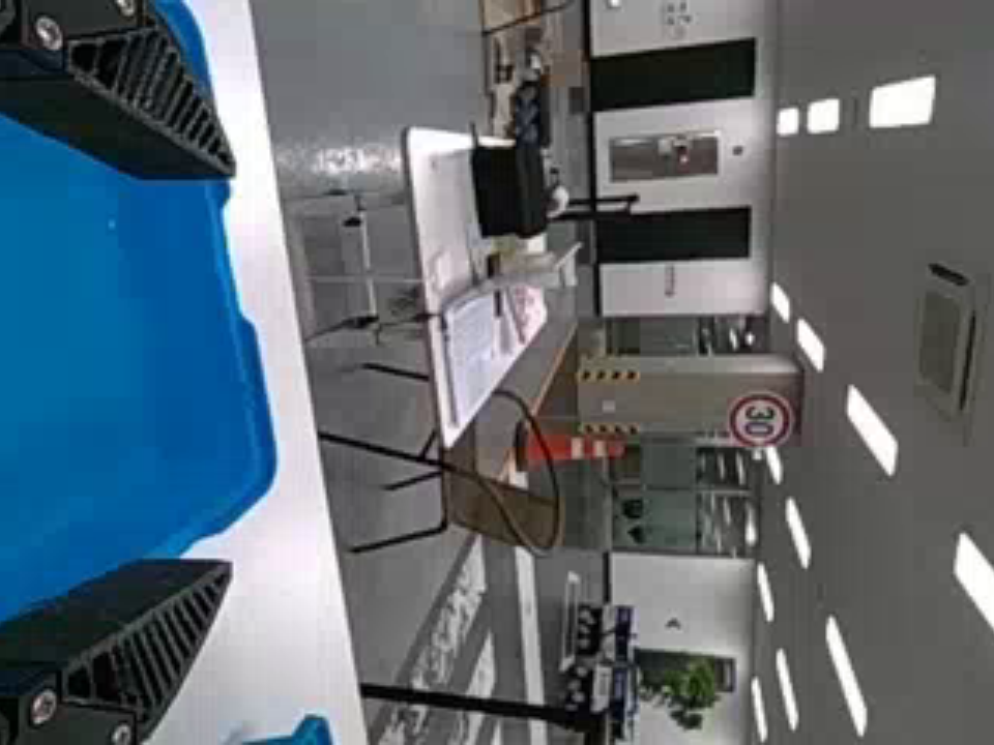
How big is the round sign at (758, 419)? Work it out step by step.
Real size ≈ 43.5 cm
Edges: (731, 419), (793, 419)
Size in pixels = 793 − 731 = 62 px
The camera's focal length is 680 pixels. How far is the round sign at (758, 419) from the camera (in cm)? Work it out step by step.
Depth = focal length × real size / size in pixels = 680 × 43.5 / 62 = 477.1 cm
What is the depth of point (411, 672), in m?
3.04
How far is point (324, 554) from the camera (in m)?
0.71
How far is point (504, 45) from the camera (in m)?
4.79
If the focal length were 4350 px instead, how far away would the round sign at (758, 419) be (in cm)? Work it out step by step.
Depth = focal length × real size / size in pixels = 4350 × 43.5 / 62 = 3052.0 cm
